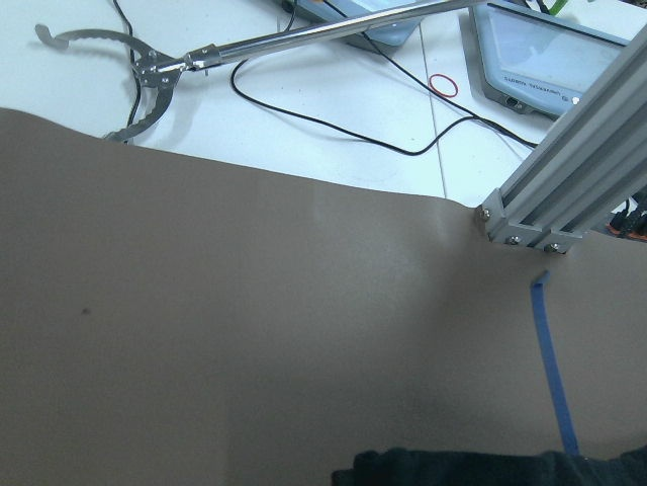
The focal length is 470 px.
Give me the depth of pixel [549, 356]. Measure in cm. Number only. 30
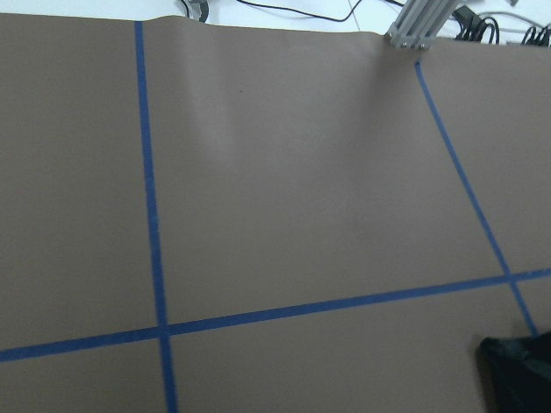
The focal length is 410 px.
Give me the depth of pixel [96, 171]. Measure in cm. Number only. 43
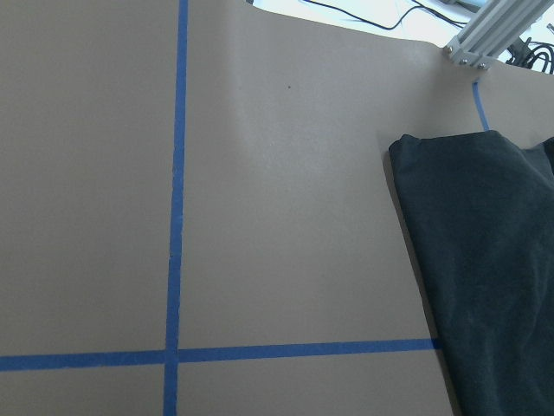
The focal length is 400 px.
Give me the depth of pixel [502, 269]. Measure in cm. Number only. 42
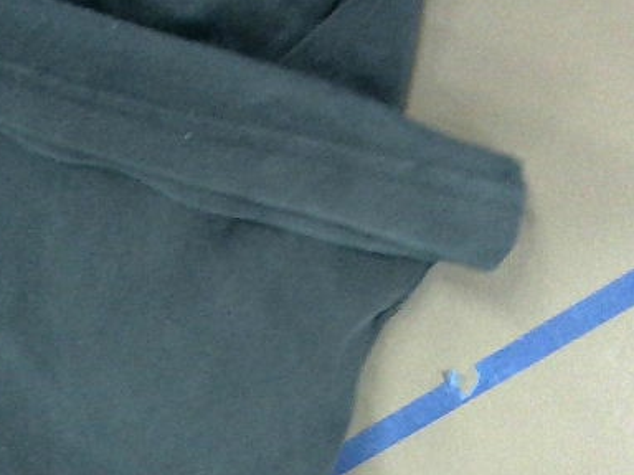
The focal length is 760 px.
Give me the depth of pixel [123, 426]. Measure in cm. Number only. 26
